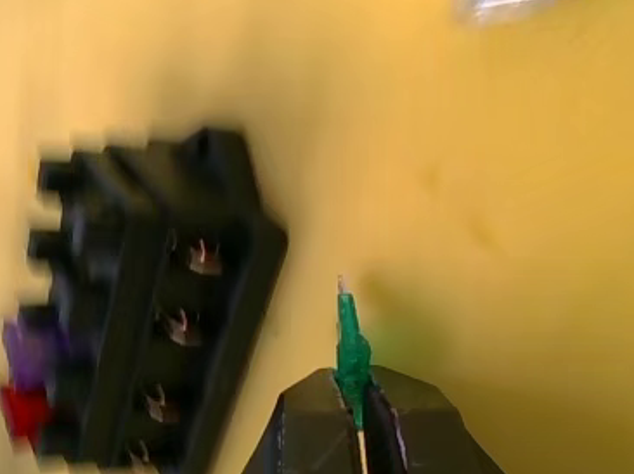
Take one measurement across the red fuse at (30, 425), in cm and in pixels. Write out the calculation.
Real span ~ 1.1 cm
Edges: (21, 391), (36, 444)
Span in the image = sqrt((36 - 21)**2 + (444 - 391)**2) = 55 px
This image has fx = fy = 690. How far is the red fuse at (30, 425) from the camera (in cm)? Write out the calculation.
Distance from the camera = focal length * real span / span in the image = 690 * 1.1 / 55 = 13.8 cm
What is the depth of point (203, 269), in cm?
12.3
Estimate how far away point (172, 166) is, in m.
0.13
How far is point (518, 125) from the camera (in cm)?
8.2
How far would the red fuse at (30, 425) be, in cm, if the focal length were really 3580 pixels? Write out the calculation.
Distance from the camera = focal length * real span / span in the image = 3580 * 1.1 / 55 = 71.6 cm
